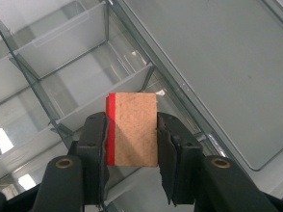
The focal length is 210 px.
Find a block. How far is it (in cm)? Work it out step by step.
Position in the image: (136, 129)
Endpoints: (131, 92), (131, 166)
Size in pixels = 166 − 92 = 74 px
Real size ≈ 3.0 cm
Distance = focal length × real size / size in pixels = 210 × 3.0 / 74 = 8.5 cm
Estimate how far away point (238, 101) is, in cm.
15.3
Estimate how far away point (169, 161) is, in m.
0.076
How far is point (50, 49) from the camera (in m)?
0.133
